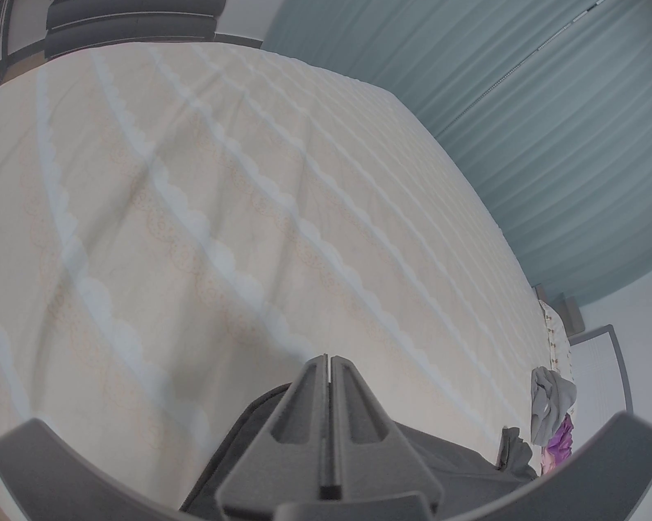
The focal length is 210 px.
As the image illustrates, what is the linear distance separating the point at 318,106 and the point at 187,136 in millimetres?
255

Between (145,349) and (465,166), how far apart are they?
5.028ft

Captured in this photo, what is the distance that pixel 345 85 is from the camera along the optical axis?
0.487 m

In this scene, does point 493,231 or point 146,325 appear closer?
point 146,325

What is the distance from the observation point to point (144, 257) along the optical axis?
0.107 meters

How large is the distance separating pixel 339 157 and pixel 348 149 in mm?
42

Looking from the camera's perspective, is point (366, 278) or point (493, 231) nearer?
point (366, 278)

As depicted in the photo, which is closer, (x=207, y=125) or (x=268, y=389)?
(x=268, y=389)

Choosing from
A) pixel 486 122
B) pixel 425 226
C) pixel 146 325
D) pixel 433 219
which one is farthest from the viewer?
pixel 486 122

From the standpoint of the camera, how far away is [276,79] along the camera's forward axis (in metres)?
0.292

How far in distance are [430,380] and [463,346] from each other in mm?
103

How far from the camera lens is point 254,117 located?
217mm

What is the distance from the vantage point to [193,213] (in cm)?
13.6

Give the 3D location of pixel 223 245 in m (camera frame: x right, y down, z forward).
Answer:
(-0.071, -0.010, 0.140)

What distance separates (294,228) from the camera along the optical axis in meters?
0.180

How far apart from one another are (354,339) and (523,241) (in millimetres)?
1612

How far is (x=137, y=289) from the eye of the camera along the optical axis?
3.89 inches

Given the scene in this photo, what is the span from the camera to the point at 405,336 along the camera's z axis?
201 millimetres

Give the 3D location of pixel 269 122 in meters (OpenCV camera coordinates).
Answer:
(-0.071, -0.170, 0.227)

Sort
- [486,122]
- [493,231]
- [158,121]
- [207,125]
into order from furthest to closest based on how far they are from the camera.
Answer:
[486,122], [493,231], [207,125], [158,121]

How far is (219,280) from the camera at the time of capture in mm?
129

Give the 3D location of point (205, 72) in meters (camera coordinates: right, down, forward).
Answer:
(-0.167, -0.256, 0.205)

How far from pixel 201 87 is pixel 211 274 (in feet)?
0.790
